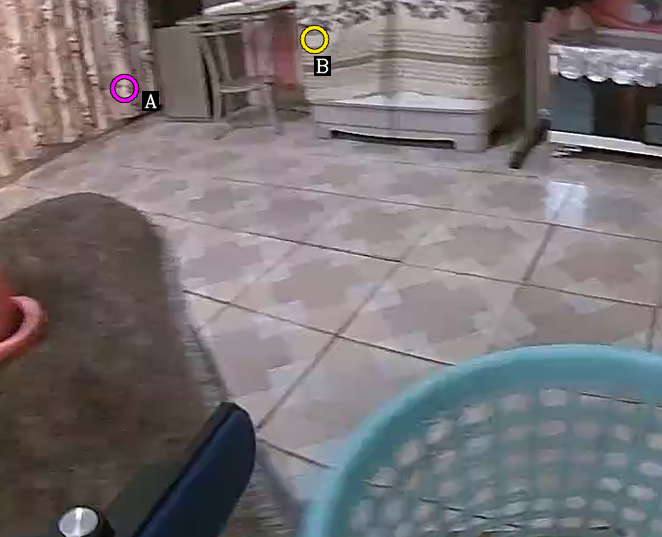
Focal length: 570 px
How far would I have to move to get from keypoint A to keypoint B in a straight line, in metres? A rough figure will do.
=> I get 1.3 m.
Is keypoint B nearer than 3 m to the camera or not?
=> Yep.
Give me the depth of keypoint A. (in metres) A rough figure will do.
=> Depth: 2.8 m.
